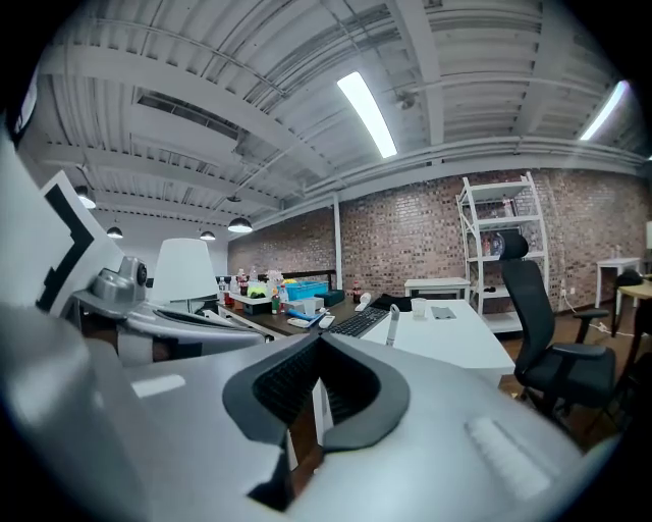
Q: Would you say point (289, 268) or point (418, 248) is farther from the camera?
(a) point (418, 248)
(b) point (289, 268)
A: (b) point (289, 268)
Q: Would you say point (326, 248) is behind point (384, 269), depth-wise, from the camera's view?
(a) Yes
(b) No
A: (a) Yes
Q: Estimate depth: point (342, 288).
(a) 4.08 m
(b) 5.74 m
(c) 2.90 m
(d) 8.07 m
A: (c) 2.90 m
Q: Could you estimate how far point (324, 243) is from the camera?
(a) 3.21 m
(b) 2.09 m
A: (a) 3.21 m
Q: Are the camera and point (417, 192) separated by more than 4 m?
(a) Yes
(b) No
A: (b) No
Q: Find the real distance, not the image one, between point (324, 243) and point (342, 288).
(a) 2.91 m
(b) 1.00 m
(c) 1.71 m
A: (b) 1.00 m
